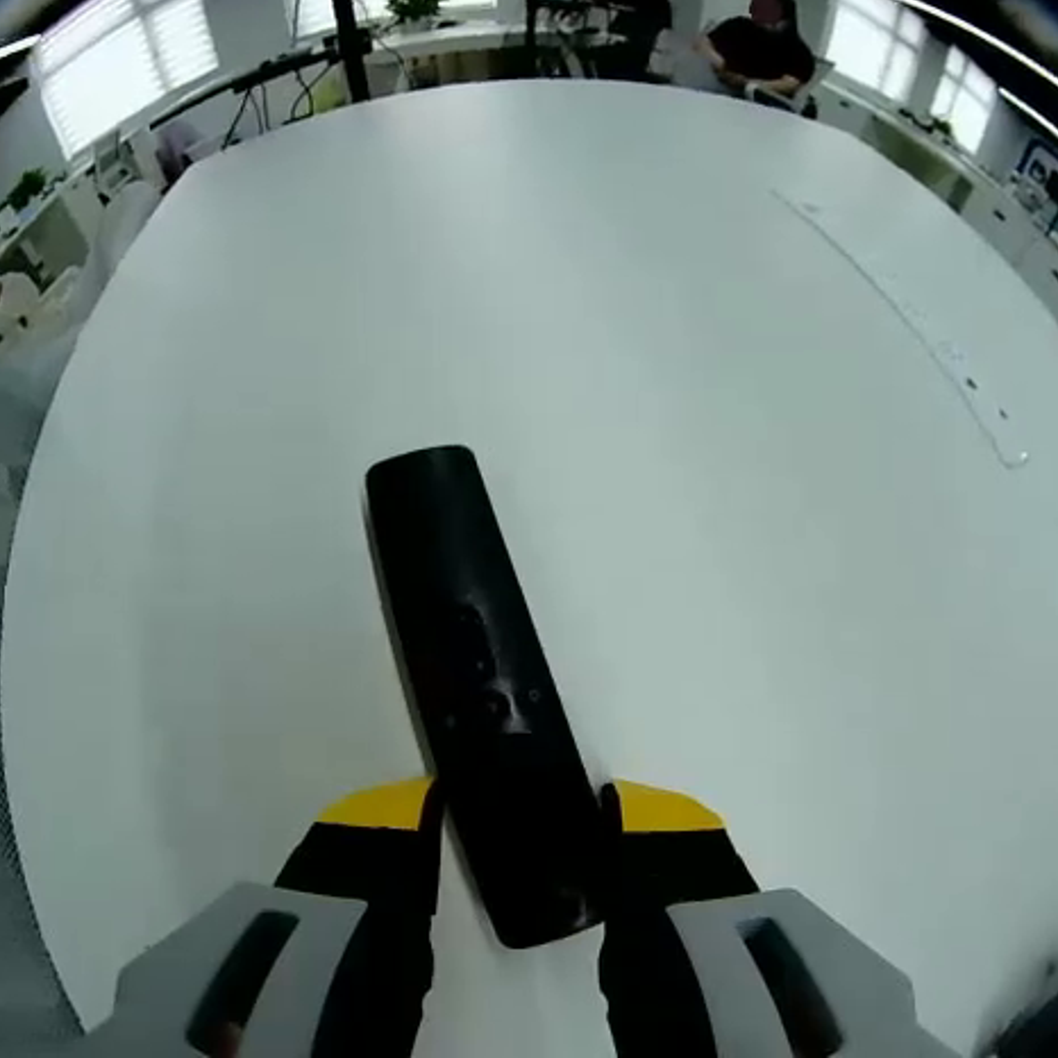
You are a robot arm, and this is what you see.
**Tell me the distance from the camera to the long black remote control. Measure in millimetres. A rough figure will do. Spell it out.**
one hundred twelve millimetres

**Estimate the long black remote control's real width, not how big it looks in the image. Measure in millimetres. A rough figure will do. Spell it out.**
thirty-five millimetres

